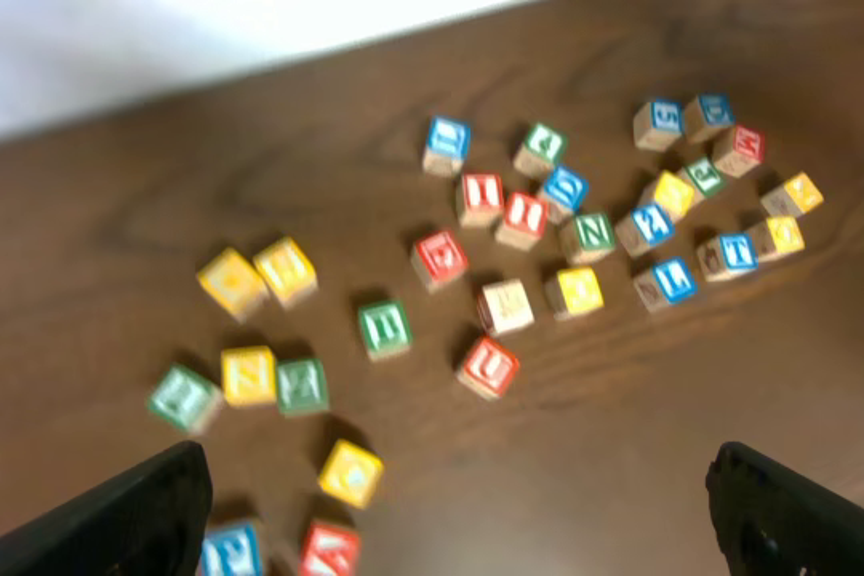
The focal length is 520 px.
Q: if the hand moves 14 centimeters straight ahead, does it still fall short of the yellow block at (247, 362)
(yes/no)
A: Yes.
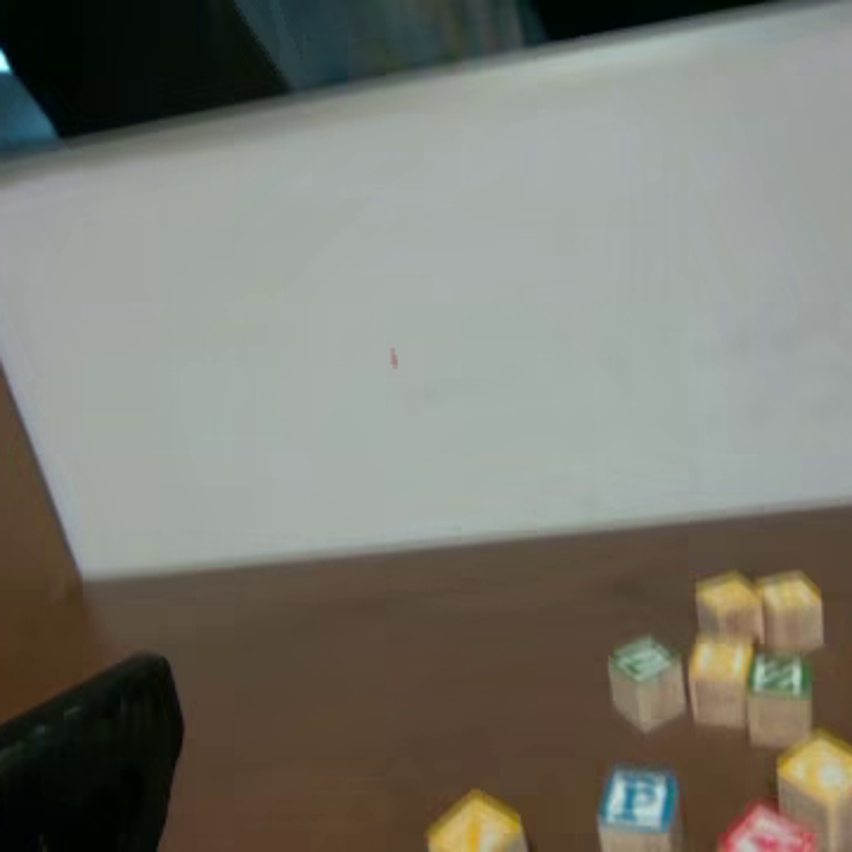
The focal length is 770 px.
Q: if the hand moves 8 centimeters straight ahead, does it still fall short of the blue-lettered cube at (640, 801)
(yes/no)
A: Yes.
